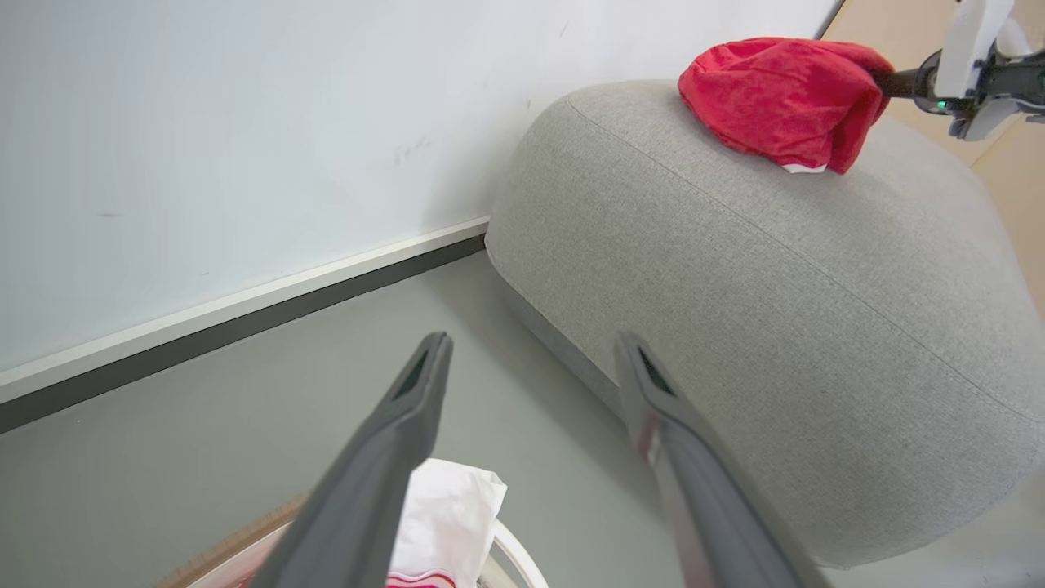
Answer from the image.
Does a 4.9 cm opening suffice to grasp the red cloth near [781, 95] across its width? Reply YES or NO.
NO
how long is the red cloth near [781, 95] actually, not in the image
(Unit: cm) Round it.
18 cm
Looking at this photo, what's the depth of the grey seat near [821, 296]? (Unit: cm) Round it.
31 cm
